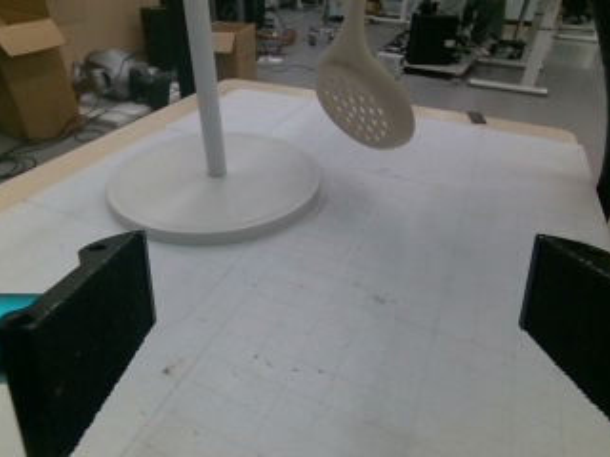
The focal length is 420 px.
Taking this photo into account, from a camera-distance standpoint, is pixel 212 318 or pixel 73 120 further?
pixel 73 120

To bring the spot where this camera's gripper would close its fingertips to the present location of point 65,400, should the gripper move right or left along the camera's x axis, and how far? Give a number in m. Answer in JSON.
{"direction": "left", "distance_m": 0.045}

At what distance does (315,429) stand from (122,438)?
9.7cm

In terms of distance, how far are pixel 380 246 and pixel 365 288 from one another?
5.4cm

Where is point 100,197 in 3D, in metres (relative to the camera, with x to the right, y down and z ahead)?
(-0.198, -0.030, 0.394)

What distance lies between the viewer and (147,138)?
51.5 cm

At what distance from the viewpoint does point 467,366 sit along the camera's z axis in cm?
24.9

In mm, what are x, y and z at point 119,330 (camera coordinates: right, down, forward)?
(-36, 20, 80)

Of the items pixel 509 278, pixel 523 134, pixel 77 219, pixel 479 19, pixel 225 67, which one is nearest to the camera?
pixel 509 278

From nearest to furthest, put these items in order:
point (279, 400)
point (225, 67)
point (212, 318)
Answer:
1. point (279, 400)
2. point (212, 318)
3. point (225, 67)

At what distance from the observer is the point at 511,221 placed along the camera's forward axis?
1.253 feet

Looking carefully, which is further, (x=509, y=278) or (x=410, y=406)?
(x=509, y=278)

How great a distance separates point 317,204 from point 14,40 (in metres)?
2.020

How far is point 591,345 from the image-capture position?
0.230ft

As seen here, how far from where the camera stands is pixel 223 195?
15.05 inches

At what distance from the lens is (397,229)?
0.366 m

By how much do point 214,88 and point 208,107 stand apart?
17 millimetres

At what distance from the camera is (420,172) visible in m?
0.461

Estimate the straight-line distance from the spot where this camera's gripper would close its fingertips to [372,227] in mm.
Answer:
258

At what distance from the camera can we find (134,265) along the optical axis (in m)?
0.088

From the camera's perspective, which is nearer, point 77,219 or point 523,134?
point 77,219

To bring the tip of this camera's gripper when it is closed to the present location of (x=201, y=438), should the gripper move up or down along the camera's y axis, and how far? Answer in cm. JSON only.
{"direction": "down", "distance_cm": 9.9}

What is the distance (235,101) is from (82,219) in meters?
0.346

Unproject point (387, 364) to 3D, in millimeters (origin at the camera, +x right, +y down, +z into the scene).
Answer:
(49, 82, 249)

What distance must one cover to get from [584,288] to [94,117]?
249.6 cm

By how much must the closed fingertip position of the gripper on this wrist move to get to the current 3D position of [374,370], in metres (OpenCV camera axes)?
(0.034, 0.076, 0.131)

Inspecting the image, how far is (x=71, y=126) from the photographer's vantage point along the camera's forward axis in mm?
2105
